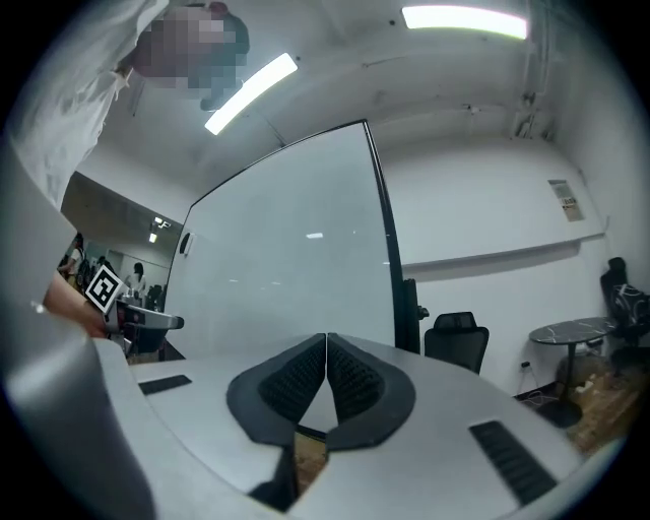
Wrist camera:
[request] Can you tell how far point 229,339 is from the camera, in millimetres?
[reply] approximately 380 mm
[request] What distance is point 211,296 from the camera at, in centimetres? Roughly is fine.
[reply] approximately 47 cm
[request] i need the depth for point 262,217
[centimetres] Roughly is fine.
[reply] approximately 47 cm
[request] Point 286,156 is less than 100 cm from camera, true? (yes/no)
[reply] yes
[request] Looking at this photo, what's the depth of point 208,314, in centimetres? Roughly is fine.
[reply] approximately 45 cm
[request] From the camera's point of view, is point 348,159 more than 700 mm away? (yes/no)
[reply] no
